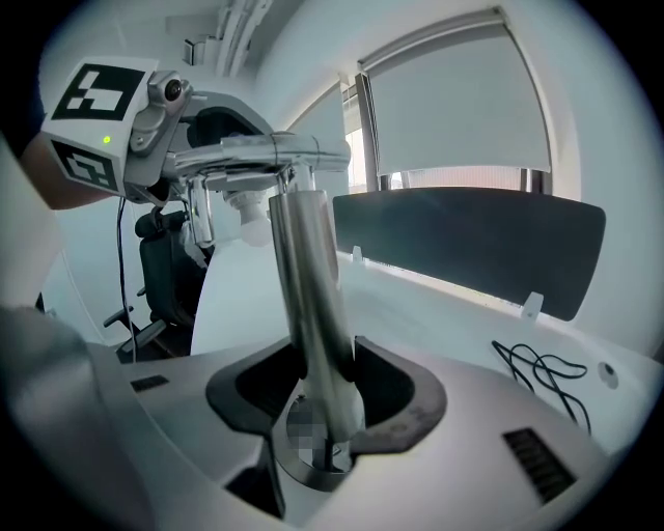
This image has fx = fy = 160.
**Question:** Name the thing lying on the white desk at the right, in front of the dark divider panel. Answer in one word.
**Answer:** Cable

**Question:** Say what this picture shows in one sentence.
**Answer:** It shows a wide-angle view of a gripper around a shiny metal tube in a bright office with a white desk and a dark divider.

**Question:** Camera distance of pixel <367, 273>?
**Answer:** 52.2 centimeters

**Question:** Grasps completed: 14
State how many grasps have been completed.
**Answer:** 14 grasps

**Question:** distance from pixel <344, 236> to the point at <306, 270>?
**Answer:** 61.2 centimeters

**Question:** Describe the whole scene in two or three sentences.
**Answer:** A gripper holds a shiny metal object with an upright tube and a horizontal top over a white desk. A dark divider panel stands along the desk in front of windows with lowered blinds, and a black cable lies on the desktop. On the left are a black office chair and a white device with black-and-white square markers.

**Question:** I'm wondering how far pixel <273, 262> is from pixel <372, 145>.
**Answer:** 75.0 centimeters

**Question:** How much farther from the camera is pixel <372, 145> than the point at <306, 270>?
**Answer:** 58.8 centimeters

